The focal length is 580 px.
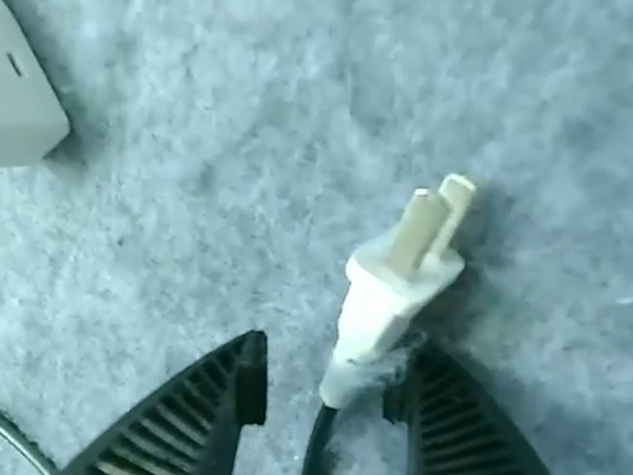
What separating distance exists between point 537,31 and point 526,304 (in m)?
0.044

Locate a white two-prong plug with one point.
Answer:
(395,292)

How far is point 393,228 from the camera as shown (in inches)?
4.20

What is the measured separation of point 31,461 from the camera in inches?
7.30

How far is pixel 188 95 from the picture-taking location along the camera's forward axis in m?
0.123

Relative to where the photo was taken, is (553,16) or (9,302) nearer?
(553,16)

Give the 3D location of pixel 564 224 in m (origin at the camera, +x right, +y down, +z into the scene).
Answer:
(0.039, -0.002, 0.093)

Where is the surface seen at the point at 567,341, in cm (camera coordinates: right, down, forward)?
(4.2, 1.7, 9.7)

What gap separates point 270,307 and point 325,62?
0.053 meters

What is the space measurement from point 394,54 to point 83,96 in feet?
0.263

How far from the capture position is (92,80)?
0.136 meters

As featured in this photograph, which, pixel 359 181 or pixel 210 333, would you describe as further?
pixel 210 333

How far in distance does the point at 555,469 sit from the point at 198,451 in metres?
0.063

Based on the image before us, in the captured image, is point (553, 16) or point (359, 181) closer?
point (553, 16)

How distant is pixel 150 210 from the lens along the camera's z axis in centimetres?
13.6

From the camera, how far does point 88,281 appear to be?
0.154 meters

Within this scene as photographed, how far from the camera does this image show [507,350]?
102mm

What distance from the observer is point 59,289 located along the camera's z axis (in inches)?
6.35
